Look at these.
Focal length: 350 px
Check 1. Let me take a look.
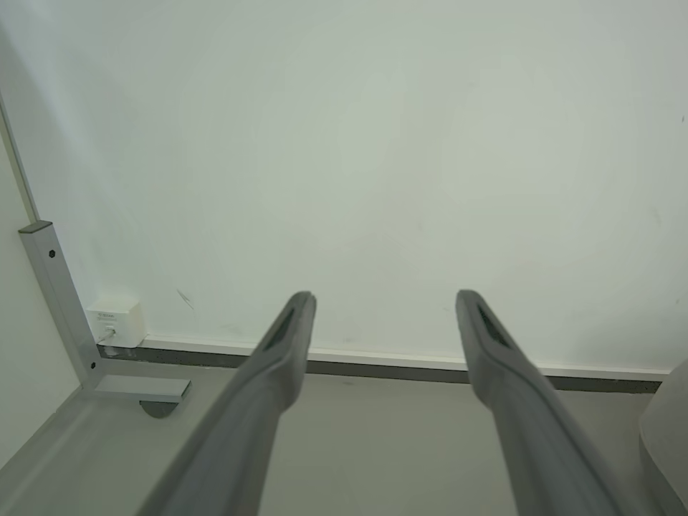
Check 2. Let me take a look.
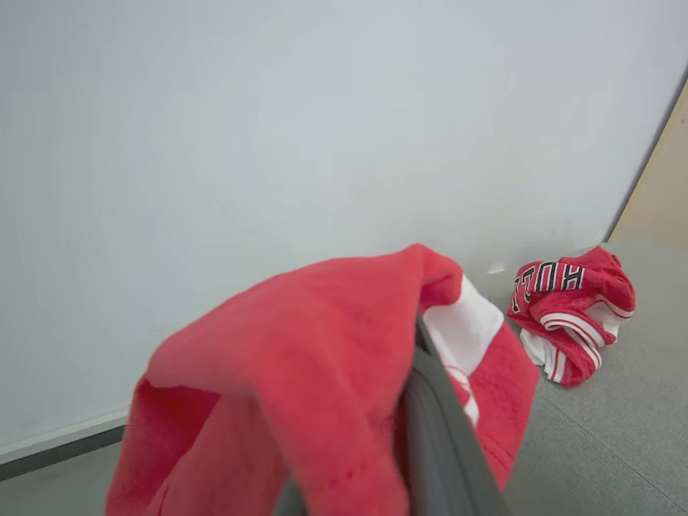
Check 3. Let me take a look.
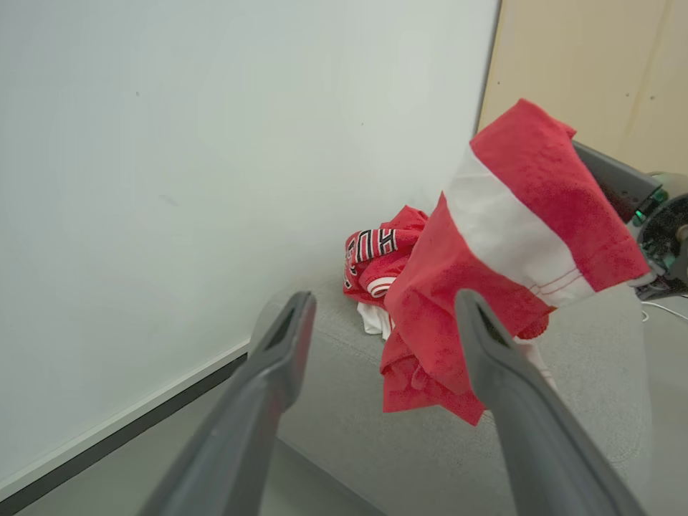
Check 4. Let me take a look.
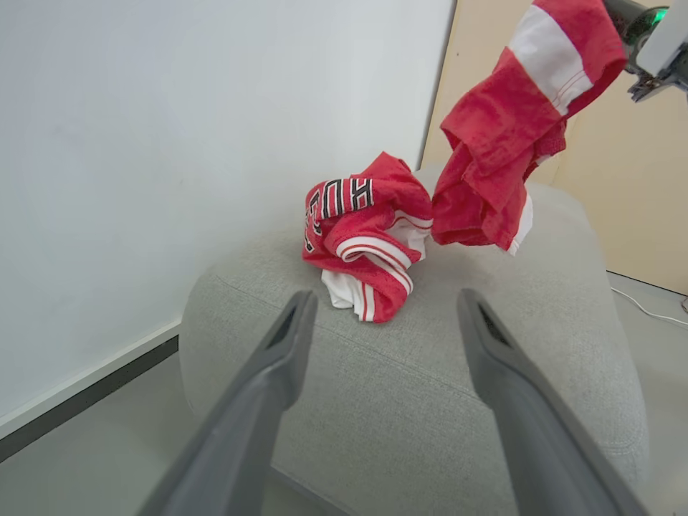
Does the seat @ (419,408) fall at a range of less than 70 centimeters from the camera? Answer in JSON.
{"result": true}

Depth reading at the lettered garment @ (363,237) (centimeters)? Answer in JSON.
{"result_cm": 36.1}

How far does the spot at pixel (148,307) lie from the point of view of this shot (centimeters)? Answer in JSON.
{"result_cm": 67.0}

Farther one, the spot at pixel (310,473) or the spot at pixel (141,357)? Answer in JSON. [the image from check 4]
{"result": "spot at pixel (141,357)"}

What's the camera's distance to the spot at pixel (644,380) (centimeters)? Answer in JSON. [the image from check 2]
{"result_cm": 40.2}

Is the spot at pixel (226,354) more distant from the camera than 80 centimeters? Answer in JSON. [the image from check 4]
{"result": false}

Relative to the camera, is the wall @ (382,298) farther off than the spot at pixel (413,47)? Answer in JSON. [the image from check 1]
{"result": true}

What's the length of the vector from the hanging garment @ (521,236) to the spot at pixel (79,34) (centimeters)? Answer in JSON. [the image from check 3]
{"result_cm": 58.3}

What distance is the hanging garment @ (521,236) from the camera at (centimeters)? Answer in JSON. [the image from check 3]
{"result_cm": 18.6}

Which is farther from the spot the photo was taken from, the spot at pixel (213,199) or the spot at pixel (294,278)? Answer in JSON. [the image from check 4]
{"result": "spot at pixel (213,199)"}

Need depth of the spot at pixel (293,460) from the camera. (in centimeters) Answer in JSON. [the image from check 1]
{"result_cm": 62.2}

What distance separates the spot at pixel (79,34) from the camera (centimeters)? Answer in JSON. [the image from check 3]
{"result_cm": 46.7}

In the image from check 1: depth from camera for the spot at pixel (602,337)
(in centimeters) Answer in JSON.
{"result_cm": 70.2}

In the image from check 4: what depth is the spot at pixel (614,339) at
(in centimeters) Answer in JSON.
{"result_cm": 38.5}

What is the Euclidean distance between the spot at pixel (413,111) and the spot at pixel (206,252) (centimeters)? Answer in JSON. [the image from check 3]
{"result_cm": 81.3}

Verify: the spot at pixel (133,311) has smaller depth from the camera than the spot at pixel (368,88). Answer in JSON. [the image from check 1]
{"result": false}

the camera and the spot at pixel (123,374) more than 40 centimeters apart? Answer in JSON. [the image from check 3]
{"result": true}

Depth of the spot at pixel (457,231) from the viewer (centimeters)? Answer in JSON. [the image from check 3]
{"result_cm": 21.5}

